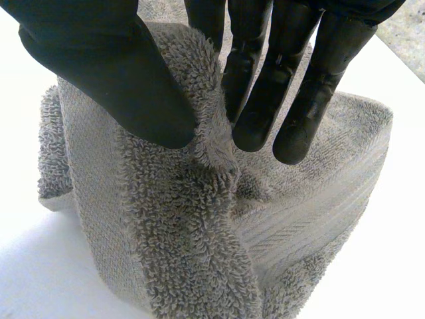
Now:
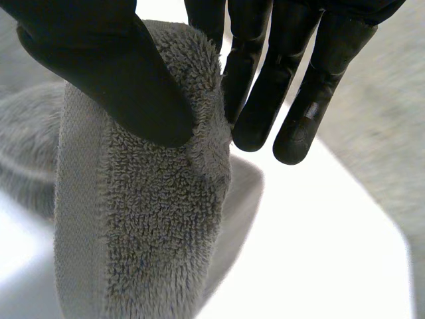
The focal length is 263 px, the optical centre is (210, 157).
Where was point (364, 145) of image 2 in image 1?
out of view
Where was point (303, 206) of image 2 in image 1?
[397, 171]
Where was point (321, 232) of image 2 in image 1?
[420, 201]
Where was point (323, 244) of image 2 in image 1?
[421, 215]
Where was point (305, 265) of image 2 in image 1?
[401, 236]
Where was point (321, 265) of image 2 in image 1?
[420, 238]
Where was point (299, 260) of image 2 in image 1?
[394, 230]
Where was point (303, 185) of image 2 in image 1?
[396, 147]
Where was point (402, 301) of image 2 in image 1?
out of view
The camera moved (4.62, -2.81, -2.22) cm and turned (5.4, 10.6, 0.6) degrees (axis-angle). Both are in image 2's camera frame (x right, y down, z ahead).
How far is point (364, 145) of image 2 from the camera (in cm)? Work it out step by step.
Same point in image 1: out of view, so can't triangulate
Depth by eye ≈ 62.2 cm
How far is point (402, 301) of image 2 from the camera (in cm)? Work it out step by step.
Same point in image 1: out of view, so can't triangulate
Depth by eye ≈ 48.3 cm
